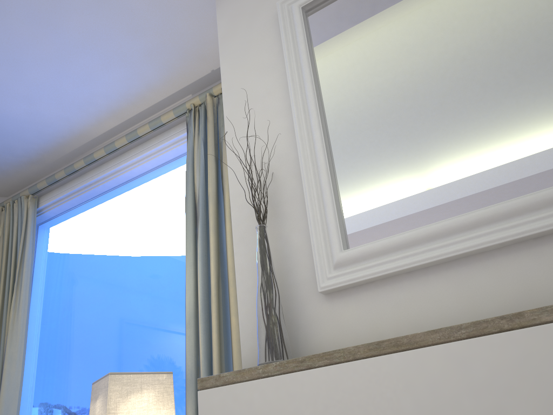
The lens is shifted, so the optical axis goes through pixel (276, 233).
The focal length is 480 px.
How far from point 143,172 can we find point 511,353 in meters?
1.96

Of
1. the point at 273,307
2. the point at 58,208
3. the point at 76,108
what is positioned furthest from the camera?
the point at 58,208

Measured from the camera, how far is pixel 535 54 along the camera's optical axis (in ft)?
3.35

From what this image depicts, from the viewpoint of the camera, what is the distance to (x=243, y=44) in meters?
1.55

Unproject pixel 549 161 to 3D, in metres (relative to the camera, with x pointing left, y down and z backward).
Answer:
(-0.54, -0.14, -0.94)

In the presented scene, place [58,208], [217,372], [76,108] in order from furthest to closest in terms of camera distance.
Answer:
[58,208], [76,108], [217,372]

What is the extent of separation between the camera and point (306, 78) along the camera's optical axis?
4.30ft

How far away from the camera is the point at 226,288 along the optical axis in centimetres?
173

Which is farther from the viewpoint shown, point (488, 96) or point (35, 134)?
point (35, 134)

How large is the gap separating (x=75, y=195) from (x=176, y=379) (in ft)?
3.99

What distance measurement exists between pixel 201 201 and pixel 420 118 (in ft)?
3.24

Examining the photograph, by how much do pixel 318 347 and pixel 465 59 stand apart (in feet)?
2.44

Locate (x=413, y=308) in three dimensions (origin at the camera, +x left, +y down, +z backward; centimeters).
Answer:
(-29, 16, -101)

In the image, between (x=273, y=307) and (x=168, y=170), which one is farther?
(x=168, y=170)

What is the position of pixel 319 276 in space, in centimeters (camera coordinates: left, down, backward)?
(-10, 10, -111)

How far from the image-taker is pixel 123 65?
6.63 feet

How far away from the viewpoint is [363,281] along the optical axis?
1.06 m

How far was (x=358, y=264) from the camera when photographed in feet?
3.54

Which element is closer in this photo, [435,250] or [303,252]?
[435,250]

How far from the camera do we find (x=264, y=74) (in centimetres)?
146

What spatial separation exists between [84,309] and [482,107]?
1.97m

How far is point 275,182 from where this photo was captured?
131 centimetres

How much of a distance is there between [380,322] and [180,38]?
1.45 metres
